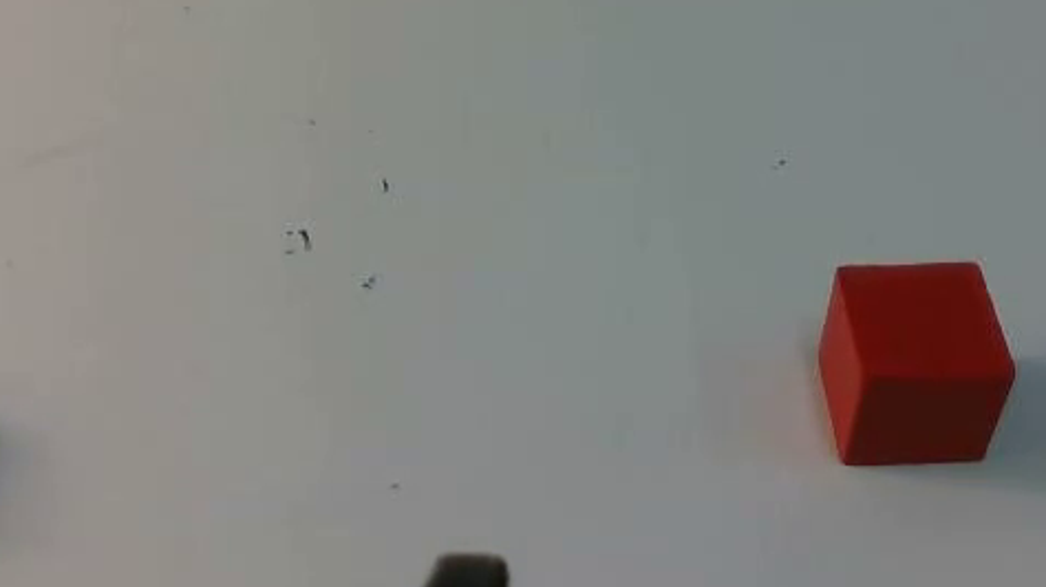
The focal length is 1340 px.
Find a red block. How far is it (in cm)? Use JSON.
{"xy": [912, 354], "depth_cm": 43.0}
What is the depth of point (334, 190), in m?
0.557
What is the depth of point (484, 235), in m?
0.540
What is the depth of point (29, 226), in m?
0.545
